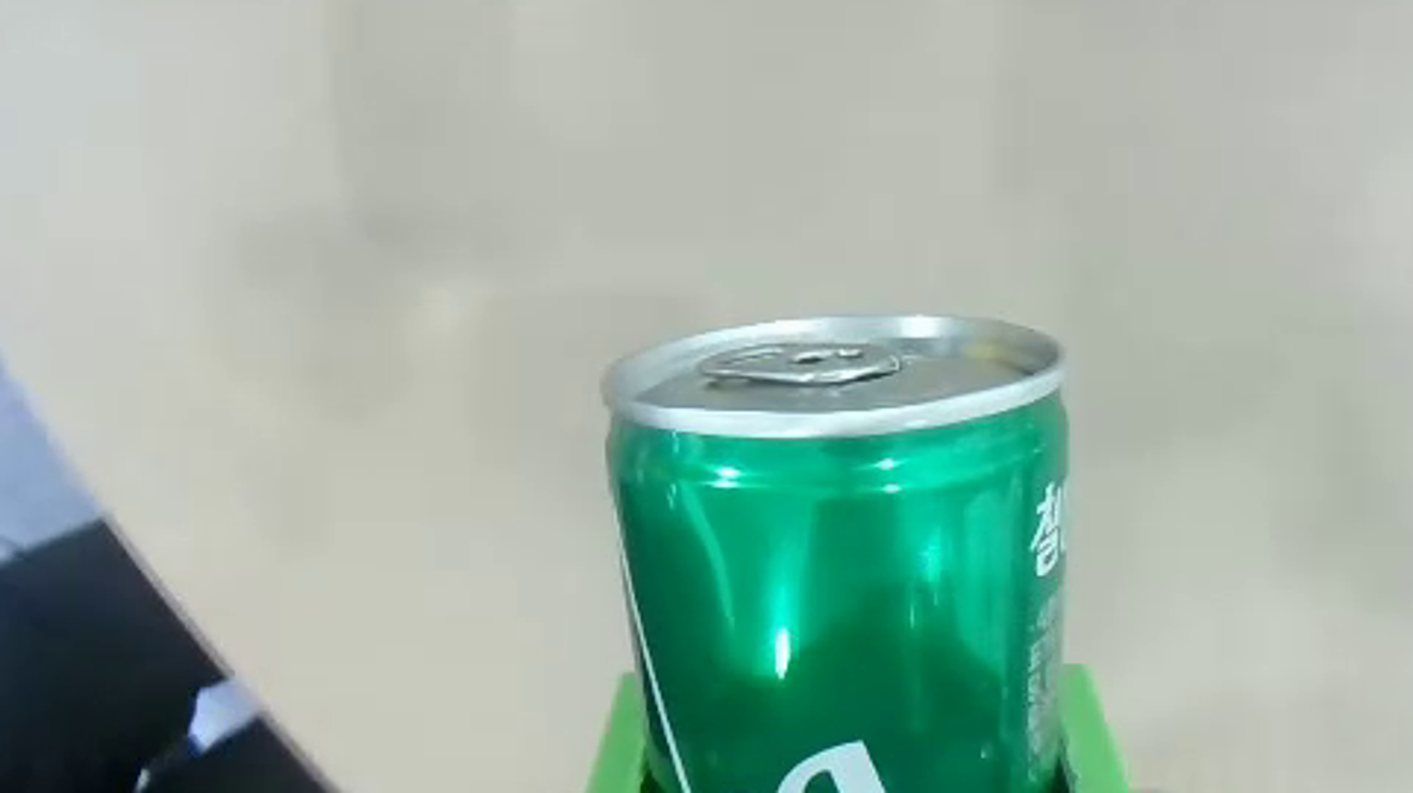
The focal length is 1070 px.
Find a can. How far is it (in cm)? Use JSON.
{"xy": [841, 486], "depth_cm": 9.9}
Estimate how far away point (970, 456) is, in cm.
10.1
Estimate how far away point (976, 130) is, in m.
0.243
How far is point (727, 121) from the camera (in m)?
0.248
